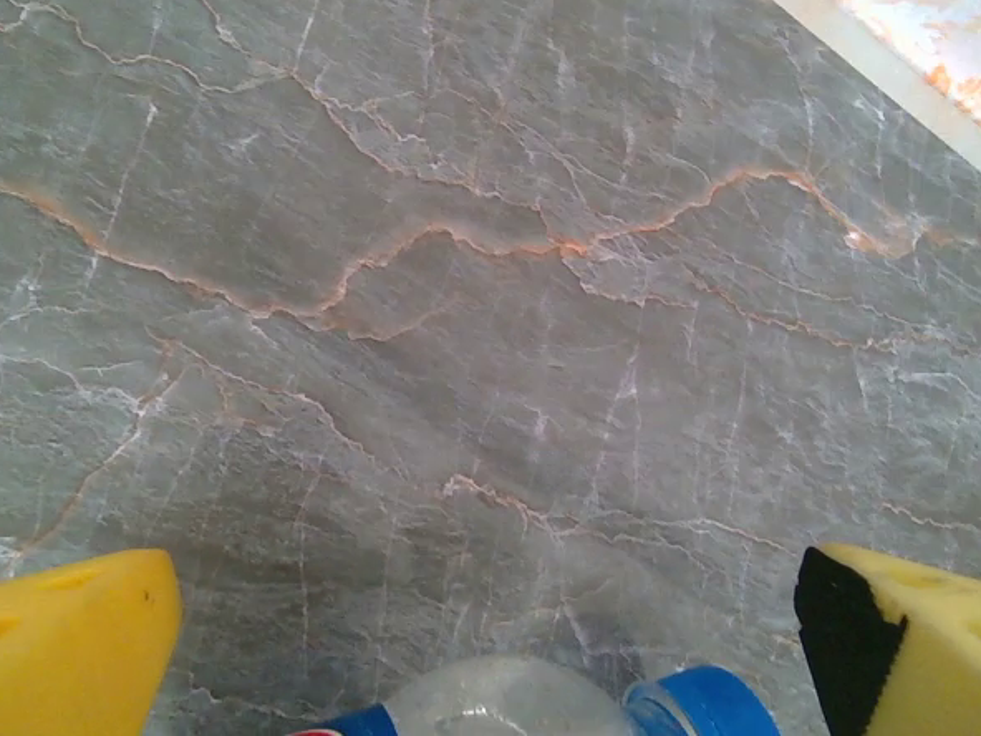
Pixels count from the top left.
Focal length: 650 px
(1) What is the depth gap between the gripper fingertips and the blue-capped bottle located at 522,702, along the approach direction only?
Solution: 0.025 m
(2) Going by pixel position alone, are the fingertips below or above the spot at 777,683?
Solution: Above
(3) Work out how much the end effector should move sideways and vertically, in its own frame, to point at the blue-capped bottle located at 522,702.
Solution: Right: 0.010 m, down: 0.062 m
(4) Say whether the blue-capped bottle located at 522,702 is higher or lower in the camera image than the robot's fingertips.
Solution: Lower
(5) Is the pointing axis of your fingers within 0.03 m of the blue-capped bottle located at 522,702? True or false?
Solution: False
